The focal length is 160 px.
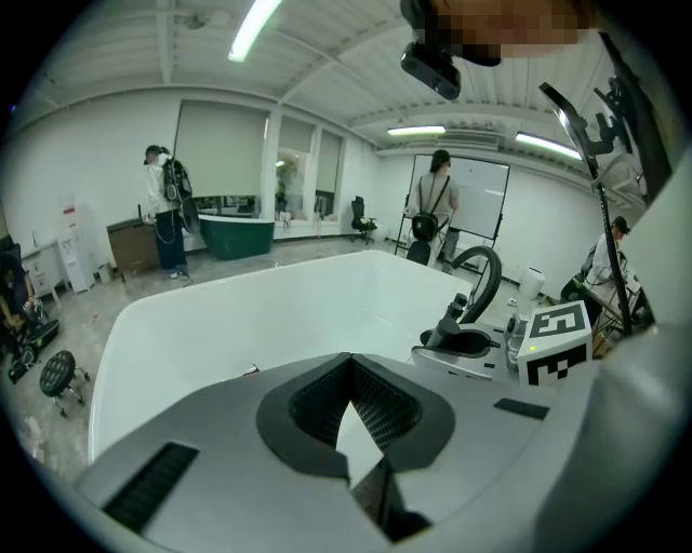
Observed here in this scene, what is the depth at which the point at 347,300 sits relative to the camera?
3.460 feet

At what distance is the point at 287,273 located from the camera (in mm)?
699

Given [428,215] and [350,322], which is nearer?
[350,322]

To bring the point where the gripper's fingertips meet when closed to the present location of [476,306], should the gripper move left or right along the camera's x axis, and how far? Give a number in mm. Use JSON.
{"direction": "right", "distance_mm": 236}

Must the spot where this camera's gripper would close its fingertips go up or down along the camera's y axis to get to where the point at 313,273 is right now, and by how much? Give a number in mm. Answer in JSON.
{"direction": "up", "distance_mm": 57}

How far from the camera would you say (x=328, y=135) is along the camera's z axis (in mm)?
2964

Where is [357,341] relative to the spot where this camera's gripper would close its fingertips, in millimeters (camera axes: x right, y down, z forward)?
(61, 415, 974)

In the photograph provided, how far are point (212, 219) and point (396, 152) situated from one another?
419.7 cm

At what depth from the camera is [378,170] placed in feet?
13.745

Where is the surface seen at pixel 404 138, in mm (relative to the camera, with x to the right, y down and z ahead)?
(1413, -3346, 3212)

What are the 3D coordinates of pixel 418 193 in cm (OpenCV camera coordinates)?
(75.9, -85.9, 155.2)

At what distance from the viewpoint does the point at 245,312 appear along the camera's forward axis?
0.602m

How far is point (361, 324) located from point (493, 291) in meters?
1.024

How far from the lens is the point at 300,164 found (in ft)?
9.481

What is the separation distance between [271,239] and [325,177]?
2.079 meters

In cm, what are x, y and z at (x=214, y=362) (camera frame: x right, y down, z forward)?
(-56.2, 37.3, 53.0)

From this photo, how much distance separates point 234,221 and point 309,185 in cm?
193.9

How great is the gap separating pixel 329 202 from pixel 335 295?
3.437m

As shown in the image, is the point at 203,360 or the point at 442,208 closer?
the point at 203,360

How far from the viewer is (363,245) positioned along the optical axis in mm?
3797

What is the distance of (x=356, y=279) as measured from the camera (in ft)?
3.473

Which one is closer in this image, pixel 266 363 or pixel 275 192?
pixel 266 363

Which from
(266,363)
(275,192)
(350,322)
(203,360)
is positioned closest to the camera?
(203,360)

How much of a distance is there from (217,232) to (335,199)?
281.6cm

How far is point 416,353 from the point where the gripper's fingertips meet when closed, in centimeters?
10.4

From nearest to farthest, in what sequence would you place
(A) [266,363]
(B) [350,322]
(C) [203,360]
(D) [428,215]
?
(C) [203,360], (A) [266,363], (B) [350,322], (D) [428,215]

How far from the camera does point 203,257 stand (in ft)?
6.563
